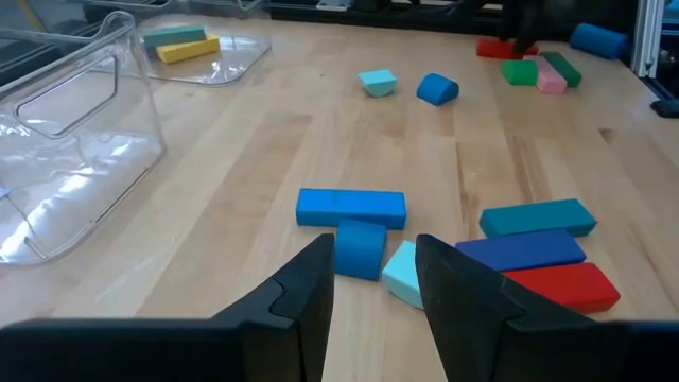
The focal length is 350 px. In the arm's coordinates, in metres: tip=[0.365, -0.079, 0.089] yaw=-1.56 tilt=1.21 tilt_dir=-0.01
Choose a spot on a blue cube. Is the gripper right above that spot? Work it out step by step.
Blue cube: pixel (361, 247)
Going straight down, the gripper lands at: (354, 375)
Gap right in the picture ≈ 0.004 m
Gap up in the picture ≈ 0.065 m
Picture right, in the arm's axes = (cos(yaw), sin(yaw)) = (cos(-1.56), sin(-1.56)) = (0.011, -1.000)
Picture up, in the arm's axes = (-sin(yaw), cos(yaw)) = (1.000, 0.011)
Move = gap right · picture right + gap up · picture up = 0.004 · (0.011, -1.000) + 0.065 · (1.000, 0.011) = (0.065, -0.003) m
Goal = tip + move = (0.365, -0.079) + (0.065, -0.003) = (0.430, -0.082) m
Distance to move = √(0.065² + (-0.003)²) = 0.065 m
Lined up (within 0.02 m)? 0.065 ≥ 0.02, so no
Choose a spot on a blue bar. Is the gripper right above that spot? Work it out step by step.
Blue bar: pixel (350, 207)
Going straight down, the gripper lands at: (354, 375)
Gap right in the picture ≈ -0.002 m
Gap up in the picture ≈ 0.102 m
Picture right, in the arm's axes = (cos(yaw), sin(yaw)) = (cos(-1.56), sin(-1.56)) = (0.011, -1.000)
Picture up, in the arm's axes = (-sin(yaw), cos(yaw)) = (1.000, 0.011)
Move = gap right · picture right + gap up · picture up = -0.002 · (0.011, -1.000) + 0.102 · (1.000, 0.011) = (0.102, 0.003) m
Goal = tip + move = (0.365, -0.079) + (0.102, 0.003) = (0.467, -0.076) m
Distance to move = √(0.102² + 0.003²) = 0.102 m
Lined up (within 0.02 m)? 0.102 ≥ 0.02, so no
